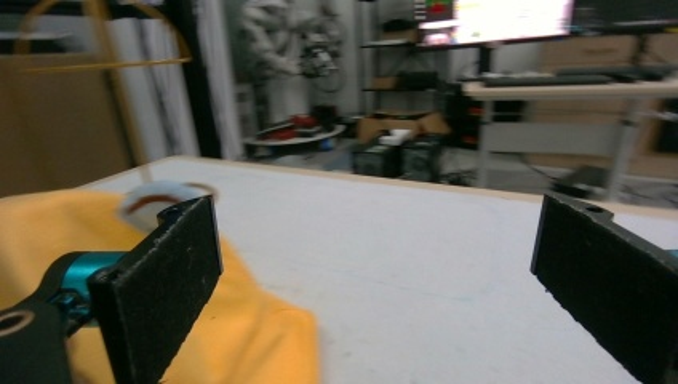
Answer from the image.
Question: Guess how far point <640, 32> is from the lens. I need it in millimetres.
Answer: Point <640, 32> has a depth from the camera of 1374 millimetres.

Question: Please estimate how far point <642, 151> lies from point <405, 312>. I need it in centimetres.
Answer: The vector from point <642, 151> to point <405, 312> has a length of 252.7 centimetres.

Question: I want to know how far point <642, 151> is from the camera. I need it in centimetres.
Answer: From the viewpoint of this photo, point <642, 151> is 204.4 centimetres away.

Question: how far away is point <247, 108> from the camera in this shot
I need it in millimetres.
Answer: The z-distance from the camera to point <247, 108> is 3043 millimetres.

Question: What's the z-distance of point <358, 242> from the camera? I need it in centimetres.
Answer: Point <358, 242> sits 34.5 centimetres from the camera.

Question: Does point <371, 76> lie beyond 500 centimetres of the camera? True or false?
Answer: False

